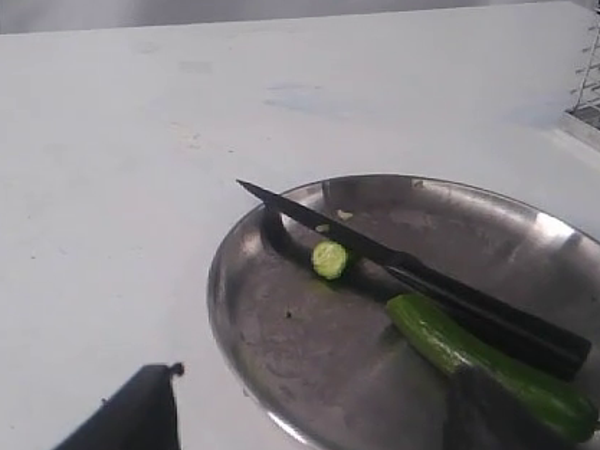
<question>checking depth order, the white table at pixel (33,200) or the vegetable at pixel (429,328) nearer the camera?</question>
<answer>That would be the vegetable.</answer>
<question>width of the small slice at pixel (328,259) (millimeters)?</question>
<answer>22 millimeters wide.</answer>
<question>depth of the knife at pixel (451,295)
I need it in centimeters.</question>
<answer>It's about 37.2 centimeters away.</answer>
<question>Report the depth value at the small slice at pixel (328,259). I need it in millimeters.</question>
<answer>The depth is 394 millimeters.</answer>
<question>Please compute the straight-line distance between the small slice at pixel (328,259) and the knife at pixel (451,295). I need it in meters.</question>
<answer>Looks like 0.069 meters.</answer>
